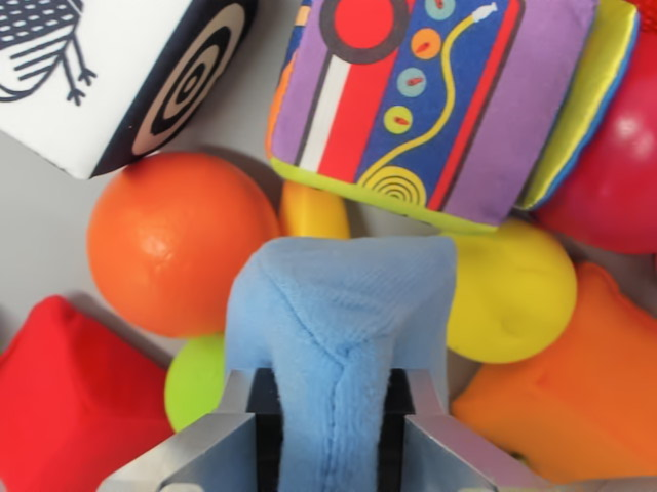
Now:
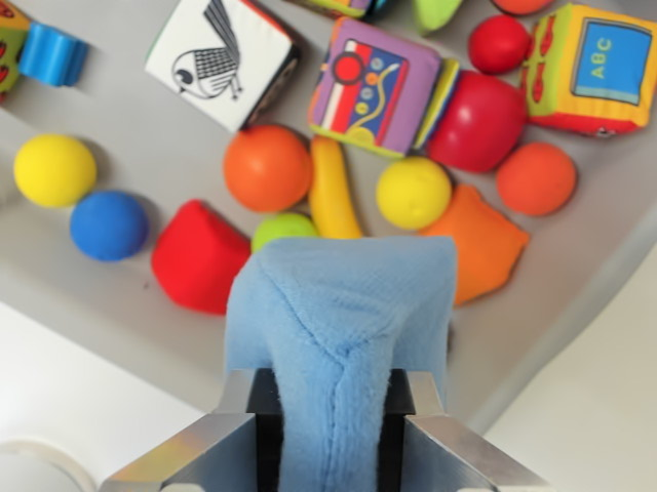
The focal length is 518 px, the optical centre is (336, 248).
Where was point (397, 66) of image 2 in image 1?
[494, 10]
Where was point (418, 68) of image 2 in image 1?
[544, 16]
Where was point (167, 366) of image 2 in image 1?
out of view
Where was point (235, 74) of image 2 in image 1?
[73, 37]
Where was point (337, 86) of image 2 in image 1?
[336, 65]
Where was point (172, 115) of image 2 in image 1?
[5, 131]
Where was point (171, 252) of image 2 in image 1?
[8, 406]
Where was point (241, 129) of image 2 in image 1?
[121, 166]
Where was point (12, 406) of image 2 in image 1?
out of view
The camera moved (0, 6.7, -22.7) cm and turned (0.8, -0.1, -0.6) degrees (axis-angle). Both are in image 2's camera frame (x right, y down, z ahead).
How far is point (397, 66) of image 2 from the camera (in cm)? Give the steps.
Same point in image 1: (494, 10)
Lens distortion: small
Corrected for the turn = (494, 10) rotated by (-0.8, 0.1, 0.6) degrees = (496, 20)
Parallax in x = 496 − 397 = 99 px
Pixels from centre = 496 − 336 = 160 px
Depth = (focal length × move right − pixels from centre × move ahead) / parallax = (518 × 0 − 160 × (-22.7)) / 99 = (0 − (-3632)) / 99 = 3632 / 99 = 36.7 cm
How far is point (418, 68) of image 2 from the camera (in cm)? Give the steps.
Same point in image 1: (544, 16)
Lens distortion: small
Corrected for the turn = (544, 16) rotated by (-0.8, 0.1, 0.6) degrees = (546, 27)
Parallax in x = 546 − 418 = 128 px
Pixels from centre = 546 − 336 = 210 px
Depth = (focal length × move right − pixels from centre × move ahead) / parallax = (518 × 0 − 210 × (-22.7)) / 128 = (0 − (-4767)) / 128 = 4767 / 128 = 37.2 cm
